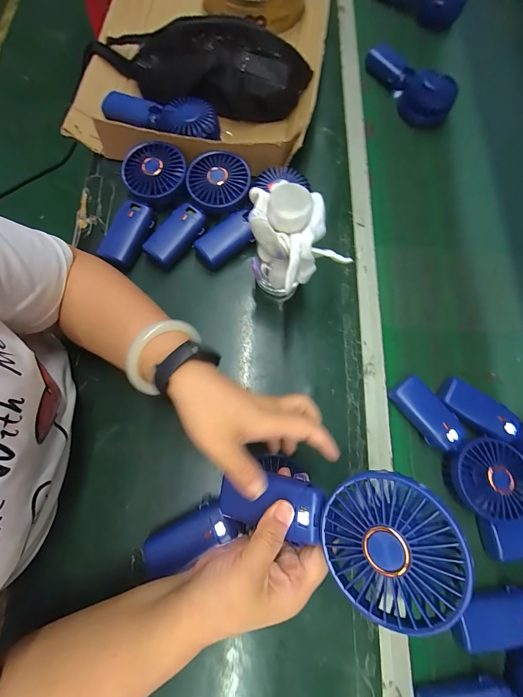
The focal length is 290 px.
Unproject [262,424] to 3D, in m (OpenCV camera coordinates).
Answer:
(0.001, 0.061, 0.235)

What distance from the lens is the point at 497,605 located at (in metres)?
0.312

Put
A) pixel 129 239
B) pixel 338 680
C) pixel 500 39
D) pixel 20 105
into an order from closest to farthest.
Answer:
pixel 338 680, pixel 129 239, pixel 500 39, pixel 20 105

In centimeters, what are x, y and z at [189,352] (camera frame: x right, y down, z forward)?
(-6.1, 0.3, 24.7)

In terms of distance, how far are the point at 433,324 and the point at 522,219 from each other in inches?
11.27

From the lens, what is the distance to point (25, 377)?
22.7 cm

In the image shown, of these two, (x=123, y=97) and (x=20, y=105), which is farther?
(x=20, y=105)

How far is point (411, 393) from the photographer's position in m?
0.363

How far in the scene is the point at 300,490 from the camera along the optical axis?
0.761 ft

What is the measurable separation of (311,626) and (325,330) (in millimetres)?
329

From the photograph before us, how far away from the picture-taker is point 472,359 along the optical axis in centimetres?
41.4

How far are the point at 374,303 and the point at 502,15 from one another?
30.04 inches

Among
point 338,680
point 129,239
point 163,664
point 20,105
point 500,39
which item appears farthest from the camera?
point 20,105

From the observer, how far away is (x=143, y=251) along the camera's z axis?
40.4 centimetres

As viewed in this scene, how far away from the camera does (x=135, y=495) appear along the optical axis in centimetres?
33.4

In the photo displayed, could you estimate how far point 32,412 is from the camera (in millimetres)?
230

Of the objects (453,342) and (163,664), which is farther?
(453,342)

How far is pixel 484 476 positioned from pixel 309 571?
24.7cm

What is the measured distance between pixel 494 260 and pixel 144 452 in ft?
1.972

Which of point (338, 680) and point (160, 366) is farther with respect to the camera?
point (338, 680)

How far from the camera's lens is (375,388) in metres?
0.383

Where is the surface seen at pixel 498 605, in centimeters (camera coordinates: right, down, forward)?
(25.3, 27.4, 31.1)

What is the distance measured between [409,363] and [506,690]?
34.5cm
